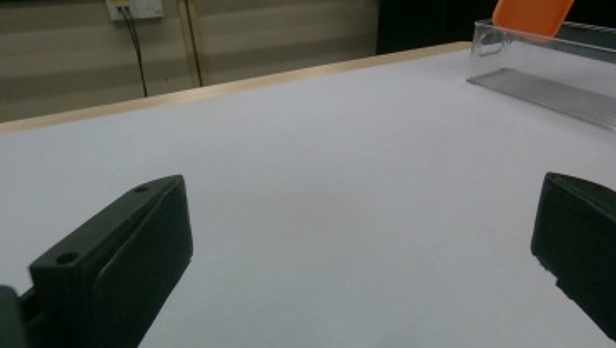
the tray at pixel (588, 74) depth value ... 36.1 centimetres
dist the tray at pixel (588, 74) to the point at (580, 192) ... 38.7 centimetres
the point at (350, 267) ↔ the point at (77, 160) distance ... 25.2 centimetres
